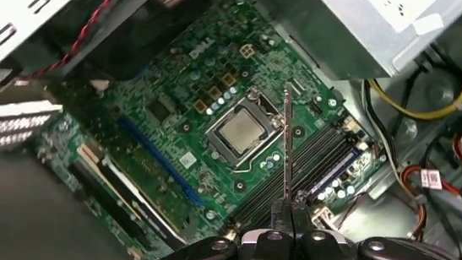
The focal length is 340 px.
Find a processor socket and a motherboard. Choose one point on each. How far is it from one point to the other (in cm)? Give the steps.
Processor socket: at (250, 126), depth: about 31.4 cm
Motherboard: at (170, 151), depth: about 31.8 cm
Gap across the image: about 8.0 cm
Depth gap = 31.8 - 31.4 = 0.4 cm
Total distance = sqrt(gap across the image^2 + depth gap^2) = sqrt(8.0^2 + 0.4^2) = 8.0 cm
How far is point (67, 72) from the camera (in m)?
0.17
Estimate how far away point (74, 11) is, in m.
0.17
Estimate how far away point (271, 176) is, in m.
0.32
